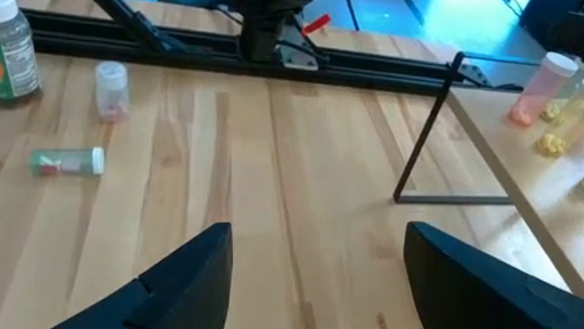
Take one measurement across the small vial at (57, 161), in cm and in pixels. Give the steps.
Physical size ≈ 6.6 cm
Edge pixels: (31, 161), (104, 161)
Size in pixels = 104 − 31 = 73 px
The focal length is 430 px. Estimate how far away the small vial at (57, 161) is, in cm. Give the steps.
Depth = focal length × physical size / size in pixels = 430 × 6.6 / 73 = 38.9 cm
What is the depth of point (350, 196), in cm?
48.2
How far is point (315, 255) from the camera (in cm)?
41.6
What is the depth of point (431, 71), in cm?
69.1
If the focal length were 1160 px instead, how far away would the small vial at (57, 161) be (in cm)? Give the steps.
Depth = focal length × physical size / size in pixels = 1160 × 6.6 / 73 = 104.9 cm
